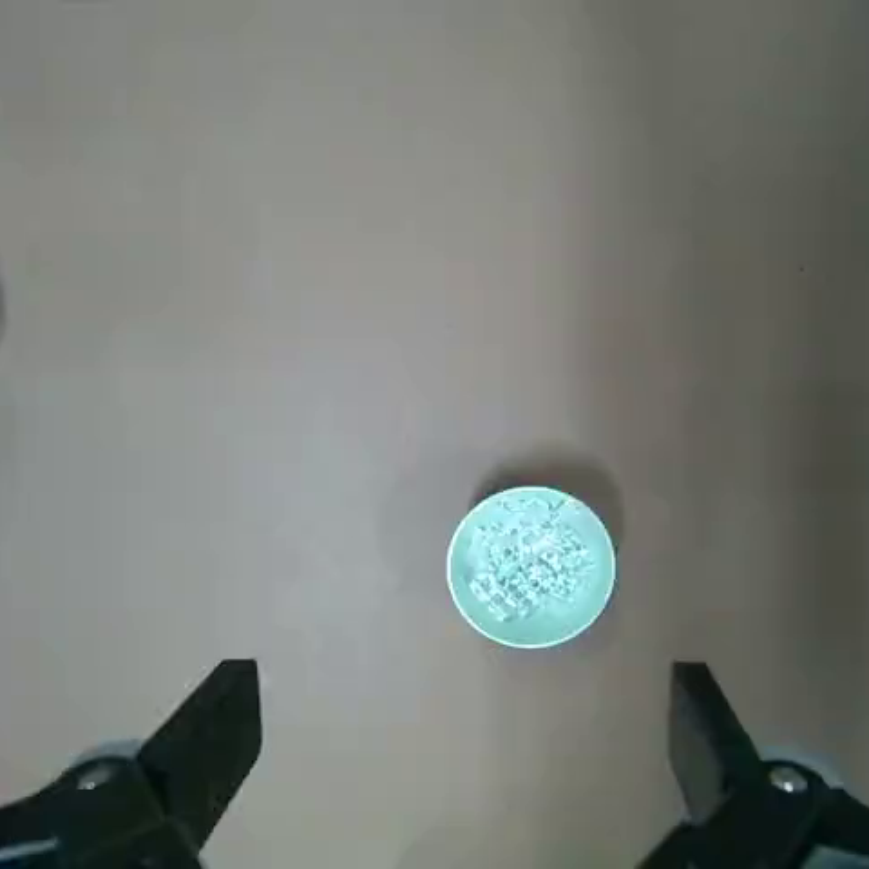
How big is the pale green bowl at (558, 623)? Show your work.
Real span ≈ 13.5 cm
Edge pixels: (448, 567), (614, 567)
Span in the image = 614 - 448 = 166 px
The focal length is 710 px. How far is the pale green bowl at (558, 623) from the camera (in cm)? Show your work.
Depth = focal length · real span / span in the image = 710 · 13.5 / 166 = 57.7 cm
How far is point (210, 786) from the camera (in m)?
0.119
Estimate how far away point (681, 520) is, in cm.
61.6
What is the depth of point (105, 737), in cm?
63.9
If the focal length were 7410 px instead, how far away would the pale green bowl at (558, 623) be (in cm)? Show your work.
Depth = focal length · real span / span in the image = 7410 · 13.5 / 166 = 602.6 cm
